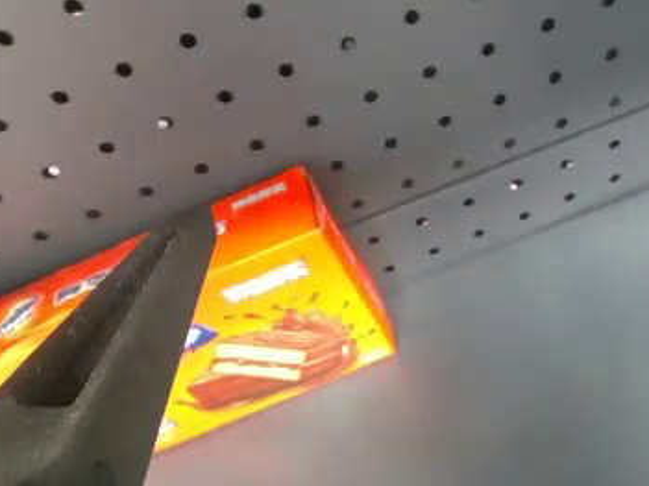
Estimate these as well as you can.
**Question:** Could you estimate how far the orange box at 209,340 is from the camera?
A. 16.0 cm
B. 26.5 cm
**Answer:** B.

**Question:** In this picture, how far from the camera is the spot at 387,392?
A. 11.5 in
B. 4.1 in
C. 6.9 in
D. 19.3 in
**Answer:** A.

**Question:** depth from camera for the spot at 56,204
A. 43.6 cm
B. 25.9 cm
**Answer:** B.

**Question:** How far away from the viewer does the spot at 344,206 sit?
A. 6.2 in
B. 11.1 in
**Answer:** B.

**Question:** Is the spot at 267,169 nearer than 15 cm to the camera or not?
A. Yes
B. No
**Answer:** B.

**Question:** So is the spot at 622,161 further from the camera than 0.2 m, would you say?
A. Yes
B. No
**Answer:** A.

